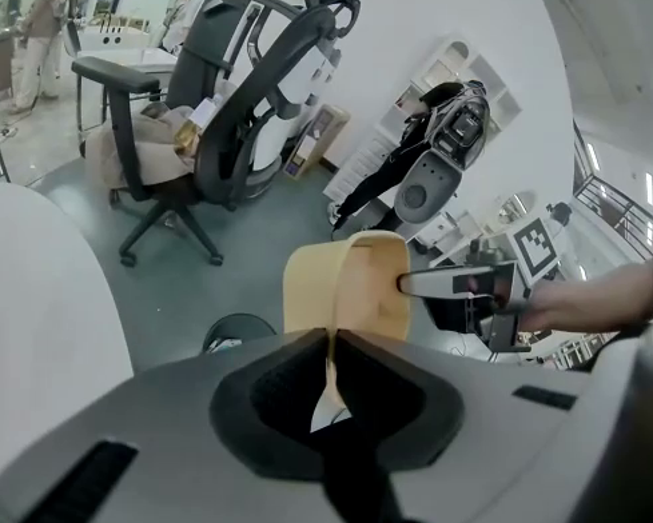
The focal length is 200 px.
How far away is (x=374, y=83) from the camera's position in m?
1.402

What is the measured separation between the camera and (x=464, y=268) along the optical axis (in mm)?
187

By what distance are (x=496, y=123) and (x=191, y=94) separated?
246.0cm

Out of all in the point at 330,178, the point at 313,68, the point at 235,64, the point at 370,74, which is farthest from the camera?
the point at 330,178

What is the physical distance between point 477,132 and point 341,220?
44.81 inches

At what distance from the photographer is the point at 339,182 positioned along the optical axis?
5.612 feet

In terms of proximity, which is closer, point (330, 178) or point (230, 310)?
point (230, 310)

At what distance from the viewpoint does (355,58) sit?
127.9 centimetres

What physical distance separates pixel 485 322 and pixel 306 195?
163.7 centimetres

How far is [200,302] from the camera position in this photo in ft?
2.568

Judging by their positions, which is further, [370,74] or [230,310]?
[370,74]

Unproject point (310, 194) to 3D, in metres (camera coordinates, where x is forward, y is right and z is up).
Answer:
(1.696, -0.143, 0.590)

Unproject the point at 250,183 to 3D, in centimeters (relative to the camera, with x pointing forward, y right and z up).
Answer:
(107.1, -44.5, 44.5)

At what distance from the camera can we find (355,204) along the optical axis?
1.466 metres

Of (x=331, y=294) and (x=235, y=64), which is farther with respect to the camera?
(x=235, y=64)

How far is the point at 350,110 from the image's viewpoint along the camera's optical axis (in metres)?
1.620

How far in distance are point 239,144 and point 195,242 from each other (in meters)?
0.569

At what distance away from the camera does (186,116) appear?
0.482 meters

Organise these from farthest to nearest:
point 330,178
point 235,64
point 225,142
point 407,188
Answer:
point 330,178
point 407,188
point 235,64
point 225,142

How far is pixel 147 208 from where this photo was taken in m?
0.799

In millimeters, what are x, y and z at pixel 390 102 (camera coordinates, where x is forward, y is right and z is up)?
(1484, 605, 1476)

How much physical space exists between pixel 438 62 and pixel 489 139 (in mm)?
919

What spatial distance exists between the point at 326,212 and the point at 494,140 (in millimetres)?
1928
